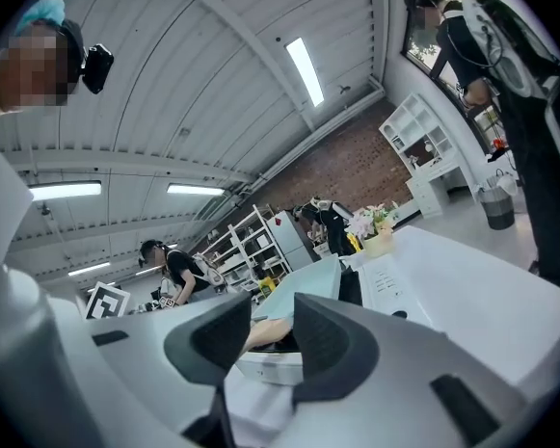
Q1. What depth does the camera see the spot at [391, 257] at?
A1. 28.8 centimeters

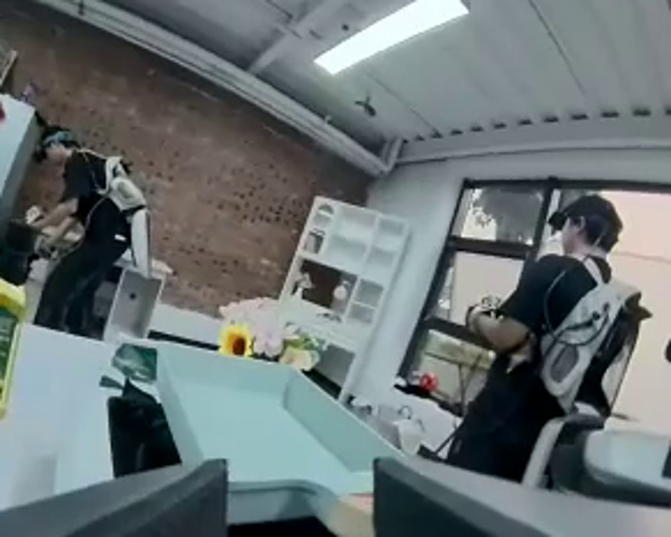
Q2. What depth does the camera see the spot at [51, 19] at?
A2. 220.5 centimeters

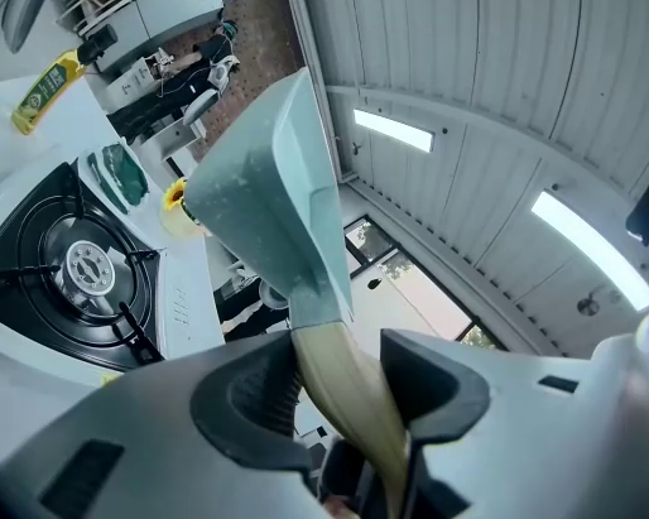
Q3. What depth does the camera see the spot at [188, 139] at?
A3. 206.2 centimeters

